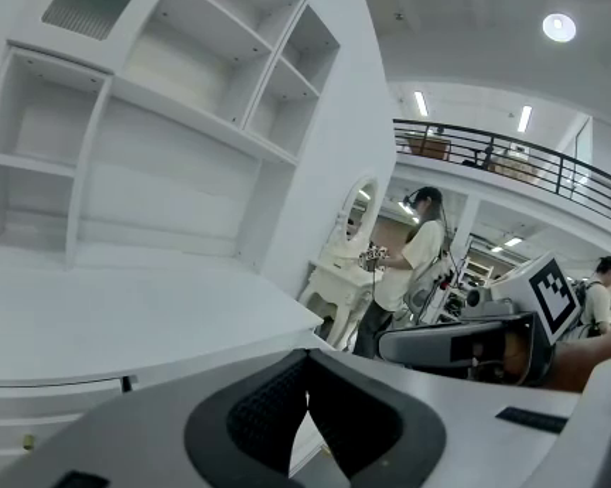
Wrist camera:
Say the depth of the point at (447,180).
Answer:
329.9 cm
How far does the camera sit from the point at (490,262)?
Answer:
342.5 cm
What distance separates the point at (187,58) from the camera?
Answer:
57.4 cm
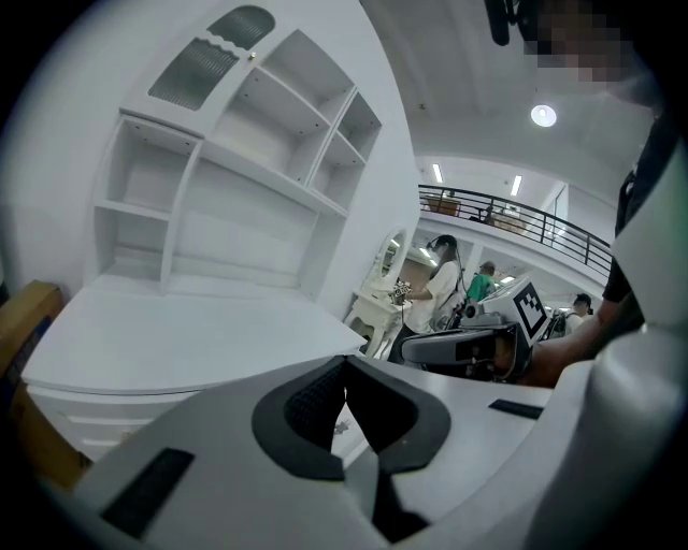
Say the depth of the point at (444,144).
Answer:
333.4 cm
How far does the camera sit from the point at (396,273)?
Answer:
216.7 cm
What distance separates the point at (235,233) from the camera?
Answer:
67.5 cm
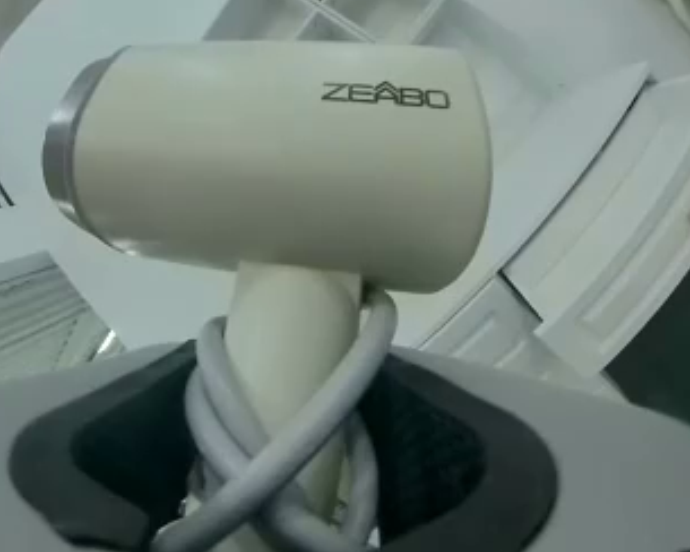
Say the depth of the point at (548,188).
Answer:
73.7 cm
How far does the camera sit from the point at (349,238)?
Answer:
9.0 cm
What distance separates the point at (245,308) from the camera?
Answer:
9.7 cm
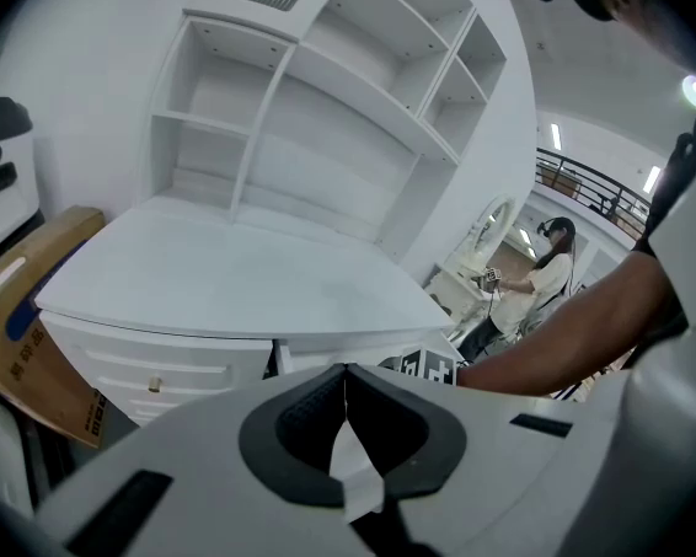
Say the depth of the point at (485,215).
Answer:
128.9 cm
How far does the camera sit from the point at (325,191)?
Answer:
73.1 cm
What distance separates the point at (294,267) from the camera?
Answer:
43.2 cm
